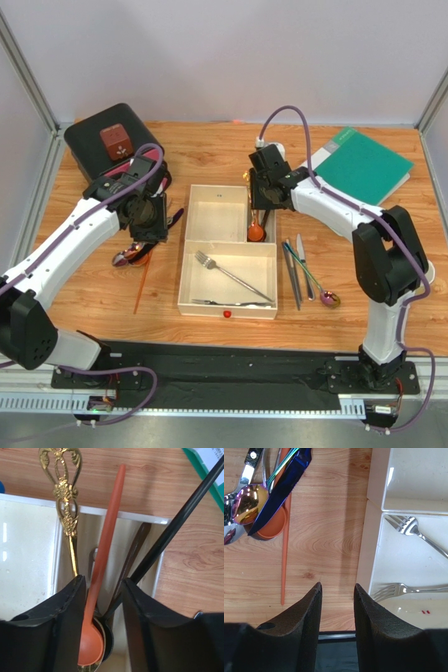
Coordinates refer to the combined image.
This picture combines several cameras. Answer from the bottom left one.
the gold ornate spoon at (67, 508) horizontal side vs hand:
left
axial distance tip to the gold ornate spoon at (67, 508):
1.0 in
